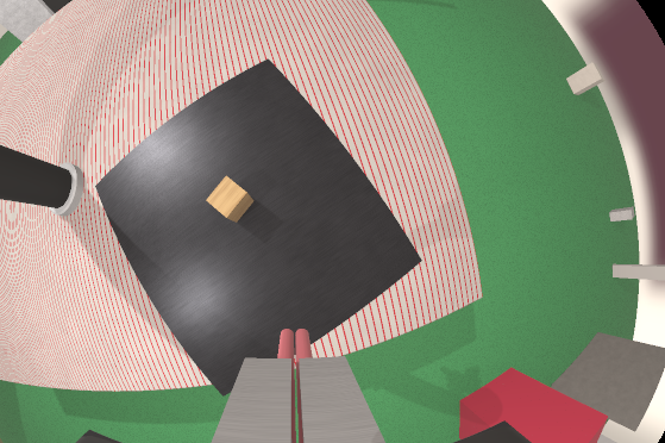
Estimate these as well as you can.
Q: How far left/right must the TCP travel to sit in line with the block?
A: Left 6.8 cm.
Q: left/right distance from the fingertips to the spot at pixel (x=237, y=164)
A: Left 7.4 cm.
Q: What is the full left/right, up/down, forward/back move of the jaws toward the spot at pixel (x=421, y=132)?
A: Right 18.9 cm, up 21.8 cm, forward 18.6 cm.
Q: Gripper needs to face the spot at pixel (x=242, y=273). What's the shift across and up/down?
A: Left 6.5 cm, up 1.6 cm.
